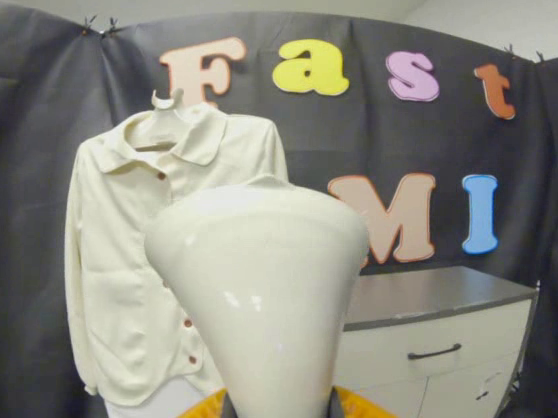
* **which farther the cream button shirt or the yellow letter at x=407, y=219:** The yellow letter.
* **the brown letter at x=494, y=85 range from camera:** 35.2 in.
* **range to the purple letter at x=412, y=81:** 34.5 in.
